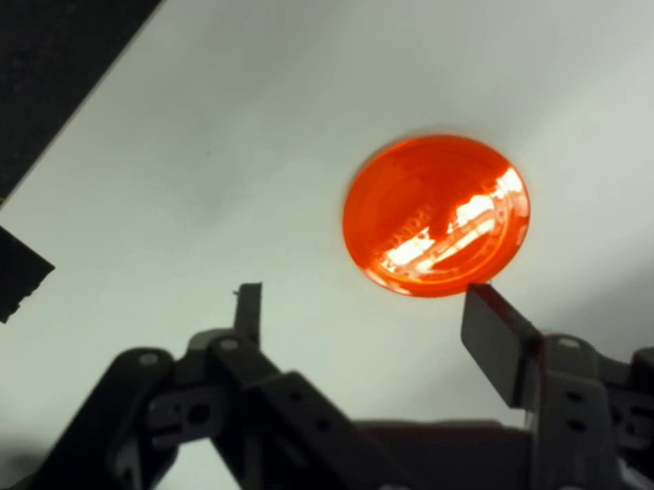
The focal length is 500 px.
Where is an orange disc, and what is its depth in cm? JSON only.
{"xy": [428, 202], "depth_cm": 19.2}
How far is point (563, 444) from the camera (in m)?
0.080
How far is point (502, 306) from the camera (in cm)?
14.2
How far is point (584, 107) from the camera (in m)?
0.169
